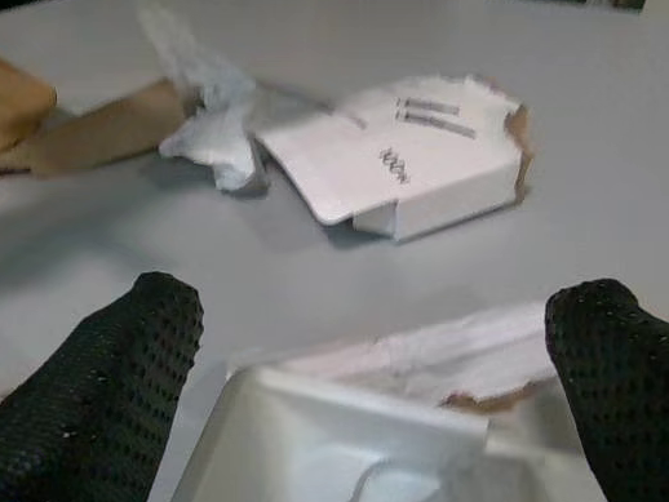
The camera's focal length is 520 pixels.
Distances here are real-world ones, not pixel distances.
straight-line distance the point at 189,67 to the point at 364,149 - 97 millimetres.
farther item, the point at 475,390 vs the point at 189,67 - The point at 189,67.
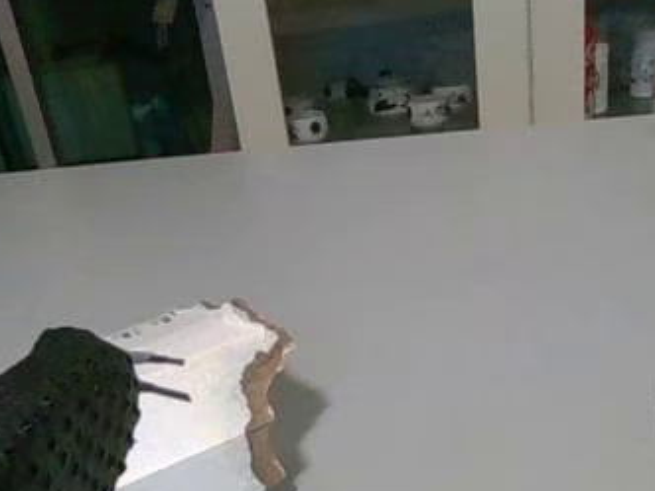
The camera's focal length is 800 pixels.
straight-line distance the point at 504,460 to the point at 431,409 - 35 millimetres.
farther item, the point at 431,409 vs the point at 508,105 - The point at 508,105.
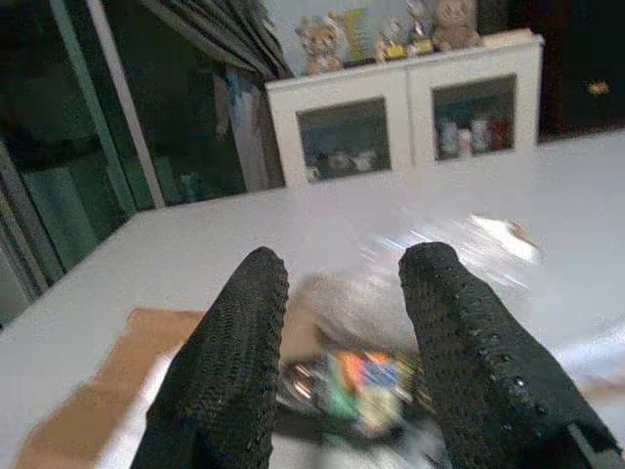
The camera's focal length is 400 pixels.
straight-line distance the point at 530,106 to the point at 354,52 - 524 millimetres.
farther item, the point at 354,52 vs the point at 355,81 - The point at 354,52.
